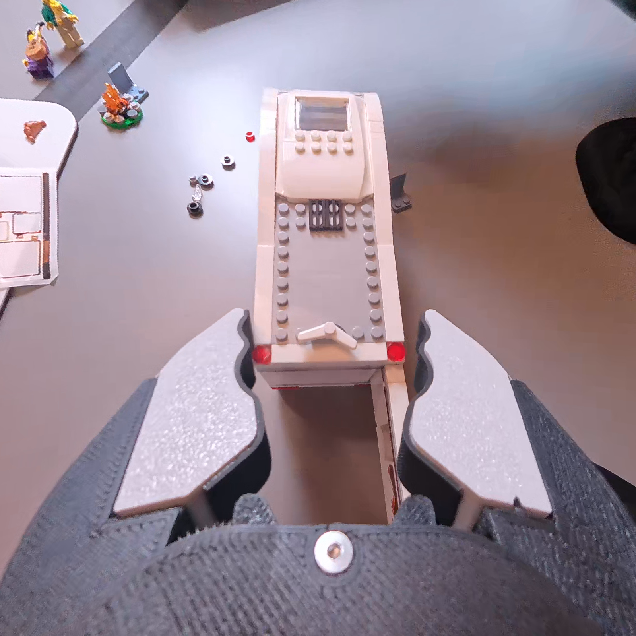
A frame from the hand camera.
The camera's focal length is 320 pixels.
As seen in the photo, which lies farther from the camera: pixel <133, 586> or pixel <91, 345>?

pixel <91, 345>

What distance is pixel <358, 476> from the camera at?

roughly 18.4 cm

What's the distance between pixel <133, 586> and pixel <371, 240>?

roughly 14.0 cm

